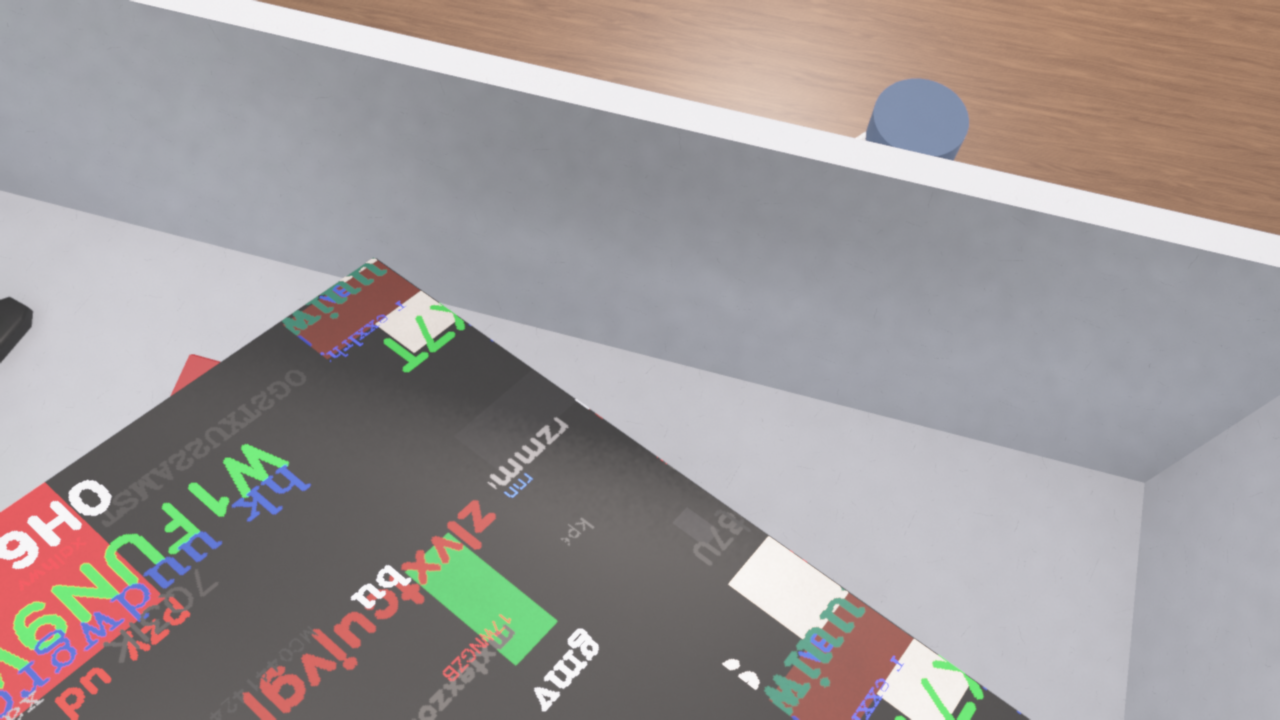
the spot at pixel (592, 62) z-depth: 1.598 m
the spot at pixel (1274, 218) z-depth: 1.495 m
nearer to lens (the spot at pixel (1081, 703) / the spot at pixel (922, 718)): The spot at pixel (922, 718)
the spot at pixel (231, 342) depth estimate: 0.455 m
